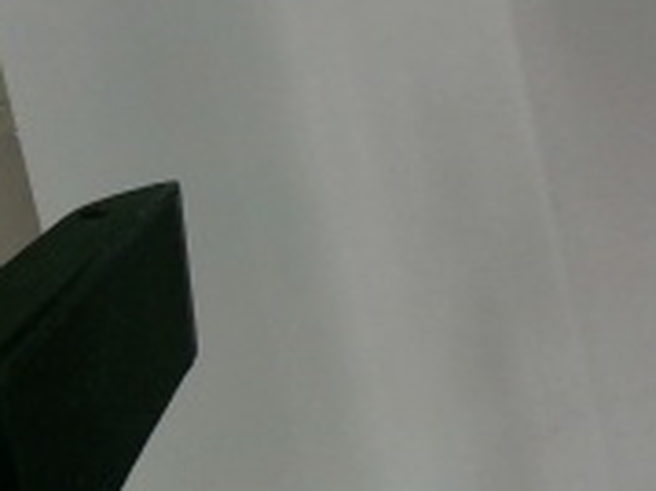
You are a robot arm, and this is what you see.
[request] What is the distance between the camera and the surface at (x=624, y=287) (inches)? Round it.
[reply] 8 inches.
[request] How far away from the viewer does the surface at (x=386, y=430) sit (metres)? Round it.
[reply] 0.23 metres.
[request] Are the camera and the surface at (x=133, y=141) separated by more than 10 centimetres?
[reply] Yep.
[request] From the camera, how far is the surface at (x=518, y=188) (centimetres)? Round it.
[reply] 21 centimetres.
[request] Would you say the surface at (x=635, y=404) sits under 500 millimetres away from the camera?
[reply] Yep.
